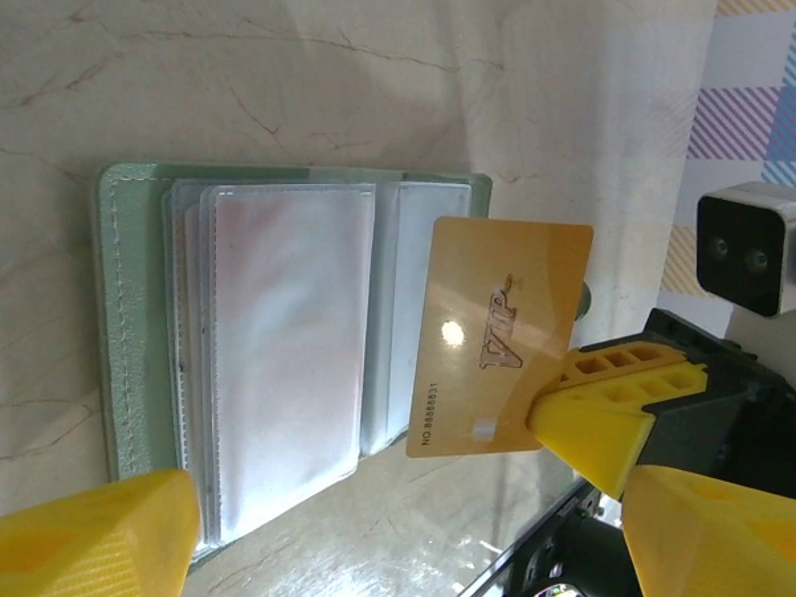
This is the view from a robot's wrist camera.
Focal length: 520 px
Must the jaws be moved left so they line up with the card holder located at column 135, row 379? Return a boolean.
True
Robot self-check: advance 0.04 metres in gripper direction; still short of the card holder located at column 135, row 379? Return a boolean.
False
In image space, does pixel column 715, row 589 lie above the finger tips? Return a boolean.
False
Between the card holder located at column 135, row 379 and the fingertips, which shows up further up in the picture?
The card holder located at column 135, row 379
